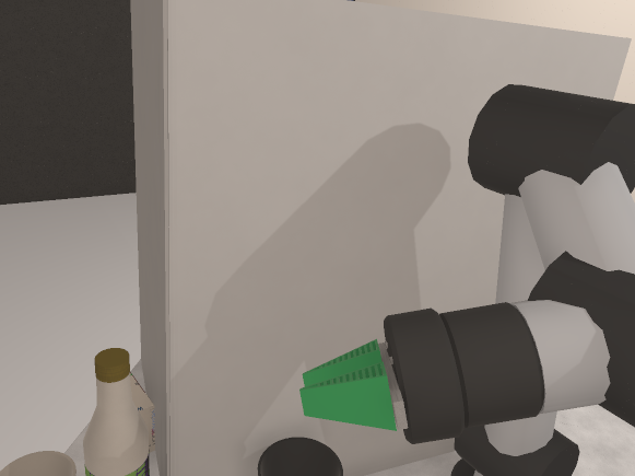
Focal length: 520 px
How far back is point (x=356, y=474) relative to point (x=153, y=263), as seen by the camera?
Answer:
Estimated 10.8 cm.
How far back is point (x=224, y=427) relative to point (x=193, y=208), as seen by the camera?
Answer:
Estimated 10.7 cm.
How far back is point (x=479, y=437) relative to point (x=584, y=297), as seen by the camera?
Answer:
Estimated 26.9 cm.
What's the distance to the bottle located at (x=116, y=432) from the camera position?
Answer:
49.1 cm or so.
From this vantage point, how far off is point (x=141, y=431)?
Answer:
Looks like 51.2 cm.
